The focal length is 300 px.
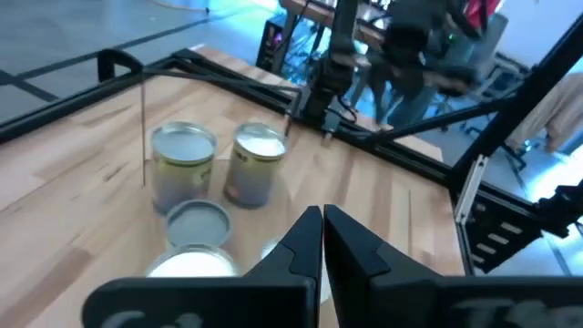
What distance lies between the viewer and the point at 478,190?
0.686 metres

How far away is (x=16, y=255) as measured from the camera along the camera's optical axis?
31.6cm

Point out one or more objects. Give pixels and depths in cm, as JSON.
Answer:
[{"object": "cans", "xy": [258, 164], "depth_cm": 34.9}]

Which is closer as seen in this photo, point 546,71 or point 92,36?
point 546,71

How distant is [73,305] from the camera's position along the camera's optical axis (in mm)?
297

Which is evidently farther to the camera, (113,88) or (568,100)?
(568,100)

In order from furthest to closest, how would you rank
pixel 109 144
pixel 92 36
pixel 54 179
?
pixel 92 36
pixel 109 144
pixel 54 179

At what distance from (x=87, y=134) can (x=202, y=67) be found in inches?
13.26

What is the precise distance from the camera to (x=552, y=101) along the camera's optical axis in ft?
8.908

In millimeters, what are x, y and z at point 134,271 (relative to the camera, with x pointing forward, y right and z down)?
(340, -186, 122)

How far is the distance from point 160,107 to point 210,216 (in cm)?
36.5

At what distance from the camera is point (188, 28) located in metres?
3.114

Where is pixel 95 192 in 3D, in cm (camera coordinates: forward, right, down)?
(40.1, -27.3, 3.5)

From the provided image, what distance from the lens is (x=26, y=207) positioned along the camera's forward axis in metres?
0.357

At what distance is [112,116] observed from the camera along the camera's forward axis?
52.4cm

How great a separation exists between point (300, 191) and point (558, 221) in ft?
1.962

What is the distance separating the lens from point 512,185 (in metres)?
2.524

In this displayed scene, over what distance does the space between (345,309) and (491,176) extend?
2992 millimetres
